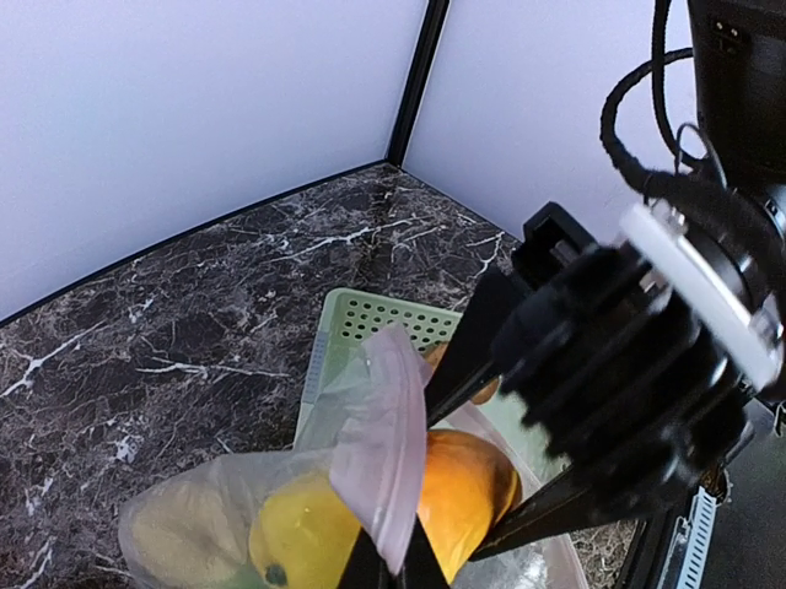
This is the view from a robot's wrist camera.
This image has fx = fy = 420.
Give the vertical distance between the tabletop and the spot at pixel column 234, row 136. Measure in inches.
5
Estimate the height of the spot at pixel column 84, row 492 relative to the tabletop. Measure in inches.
0
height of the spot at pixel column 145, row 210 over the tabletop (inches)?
2
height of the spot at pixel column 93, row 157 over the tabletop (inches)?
6
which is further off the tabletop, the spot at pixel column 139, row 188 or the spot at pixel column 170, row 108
spot at pixel column 170, row 108
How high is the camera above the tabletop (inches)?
15
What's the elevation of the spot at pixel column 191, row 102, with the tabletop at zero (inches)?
7
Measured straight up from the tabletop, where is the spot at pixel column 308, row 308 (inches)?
0
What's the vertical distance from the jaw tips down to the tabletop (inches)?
11
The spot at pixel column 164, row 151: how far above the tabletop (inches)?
5
